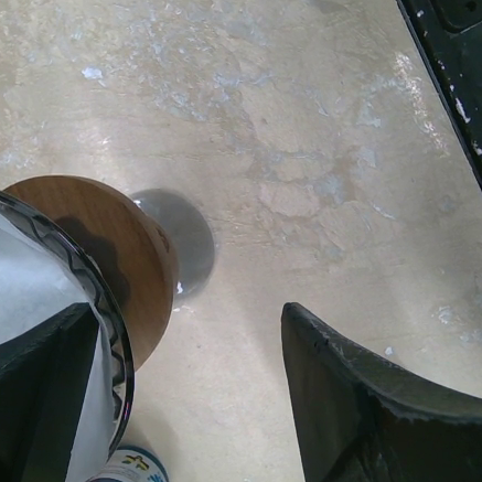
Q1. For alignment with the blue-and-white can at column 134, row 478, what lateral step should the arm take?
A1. Left by 1.9 inches

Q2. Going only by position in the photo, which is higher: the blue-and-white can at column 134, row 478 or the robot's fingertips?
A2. The robot's fingertips

